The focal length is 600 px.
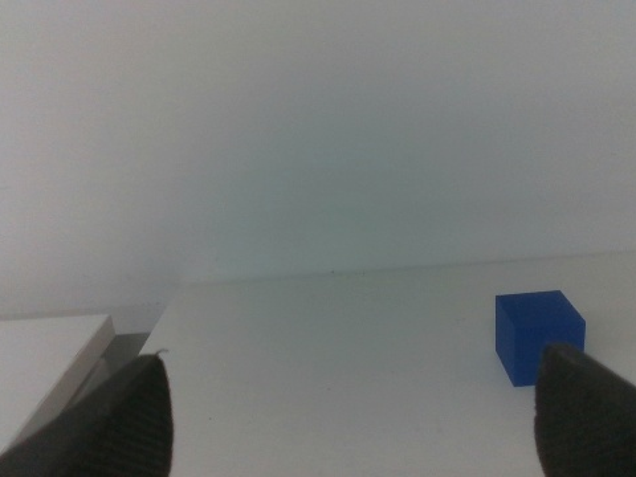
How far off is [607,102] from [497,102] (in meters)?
0.11

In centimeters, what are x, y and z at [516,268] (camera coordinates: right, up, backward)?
(20.9, -3.2, -62.7)

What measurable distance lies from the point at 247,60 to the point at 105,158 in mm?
183

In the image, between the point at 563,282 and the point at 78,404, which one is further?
the point at 563,282

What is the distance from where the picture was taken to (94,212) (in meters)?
0.66

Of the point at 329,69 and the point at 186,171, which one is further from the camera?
the point at 186,171

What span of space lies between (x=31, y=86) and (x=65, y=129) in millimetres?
50

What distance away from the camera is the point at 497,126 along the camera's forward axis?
1.961 feet

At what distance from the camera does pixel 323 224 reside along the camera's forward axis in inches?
25.54

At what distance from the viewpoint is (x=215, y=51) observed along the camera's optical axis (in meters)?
0.59

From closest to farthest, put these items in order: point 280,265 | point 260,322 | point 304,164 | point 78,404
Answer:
point 78,404 → point 260,322 → point 304,164 → point 280,265

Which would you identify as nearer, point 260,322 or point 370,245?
point 260,322

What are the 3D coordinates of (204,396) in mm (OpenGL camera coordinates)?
(-90, -126, -482)

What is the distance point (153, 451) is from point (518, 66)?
0.56m

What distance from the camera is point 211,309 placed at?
622 mm

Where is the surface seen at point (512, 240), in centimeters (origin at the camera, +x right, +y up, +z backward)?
(20.9, -0.2, -64.0)

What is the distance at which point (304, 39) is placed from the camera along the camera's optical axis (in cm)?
58.0

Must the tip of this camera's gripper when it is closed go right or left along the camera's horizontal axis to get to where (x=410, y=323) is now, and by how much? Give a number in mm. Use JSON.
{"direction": "right", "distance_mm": 76}

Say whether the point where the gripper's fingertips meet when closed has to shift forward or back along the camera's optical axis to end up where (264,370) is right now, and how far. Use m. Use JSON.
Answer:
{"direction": "forward", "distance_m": 0.388}

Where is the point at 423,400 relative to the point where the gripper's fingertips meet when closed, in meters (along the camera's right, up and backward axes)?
(0.070, -0.091, -0.323)

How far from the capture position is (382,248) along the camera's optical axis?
0.65 metres

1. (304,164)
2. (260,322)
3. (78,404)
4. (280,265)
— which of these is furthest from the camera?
(280,265)

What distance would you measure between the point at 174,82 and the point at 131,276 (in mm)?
225

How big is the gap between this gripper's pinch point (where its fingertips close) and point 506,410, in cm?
33.9

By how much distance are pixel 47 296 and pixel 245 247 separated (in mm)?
240

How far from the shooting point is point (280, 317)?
58.8 centimetres

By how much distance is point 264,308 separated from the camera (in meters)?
0.61
